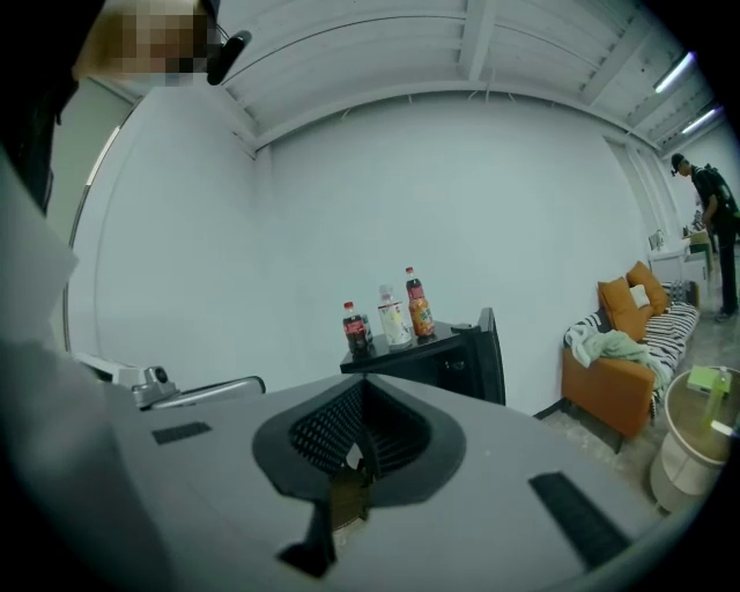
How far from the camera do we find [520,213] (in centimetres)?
82.1

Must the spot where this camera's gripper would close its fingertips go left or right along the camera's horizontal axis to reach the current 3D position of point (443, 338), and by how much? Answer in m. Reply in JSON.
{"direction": "right", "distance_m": 0.208}

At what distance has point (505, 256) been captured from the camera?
0.846 metres

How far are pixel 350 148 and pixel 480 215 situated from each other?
3.245 ft

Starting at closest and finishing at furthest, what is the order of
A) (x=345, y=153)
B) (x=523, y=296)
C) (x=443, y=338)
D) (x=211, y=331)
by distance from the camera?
(x=443, y=338), (x=211, y=331), (x=523, y=296), (x=345, y=153)

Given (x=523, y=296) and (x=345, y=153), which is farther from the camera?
(x=345, y=153)

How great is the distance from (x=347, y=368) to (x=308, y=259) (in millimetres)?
804

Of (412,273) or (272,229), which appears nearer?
(412,273)

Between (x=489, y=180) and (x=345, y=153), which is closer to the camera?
(x=489, y=180)

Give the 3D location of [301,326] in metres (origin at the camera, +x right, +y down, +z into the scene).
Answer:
(-0.426, 0.209, 1.043)

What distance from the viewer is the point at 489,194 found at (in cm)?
85.8

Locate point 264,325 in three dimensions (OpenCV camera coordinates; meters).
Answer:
(-0.634, 0.193, 0.949)

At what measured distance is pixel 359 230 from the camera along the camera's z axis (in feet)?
3.273

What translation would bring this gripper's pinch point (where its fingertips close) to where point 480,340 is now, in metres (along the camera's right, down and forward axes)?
(0.285, 0.063, 0.271)

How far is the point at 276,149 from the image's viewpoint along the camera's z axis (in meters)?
1.123

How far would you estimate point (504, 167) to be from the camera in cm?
82.8

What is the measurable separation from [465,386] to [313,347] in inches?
34.03

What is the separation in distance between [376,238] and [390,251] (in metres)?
0.113

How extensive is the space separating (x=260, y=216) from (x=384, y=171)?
924 millimetres

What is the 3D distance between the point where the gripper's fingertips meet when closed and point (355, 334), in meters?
0.393

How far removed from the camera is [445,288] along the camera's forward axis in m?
0.911

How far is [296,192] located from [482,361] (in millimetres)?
1387

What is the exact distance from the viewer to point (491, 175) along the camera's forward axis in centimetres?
85.1

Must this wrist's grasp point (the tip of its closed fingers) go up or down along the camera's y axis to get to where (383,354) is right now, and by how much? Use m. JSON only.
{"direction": "down", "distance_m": 0.108}

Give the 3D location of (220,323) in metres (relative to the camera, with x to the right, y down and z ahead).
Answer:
(-0.702, 0.140, 0.666)

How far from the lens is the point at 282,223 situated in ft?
3.548

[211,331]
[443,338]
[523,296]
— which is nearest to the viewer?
[443,338]
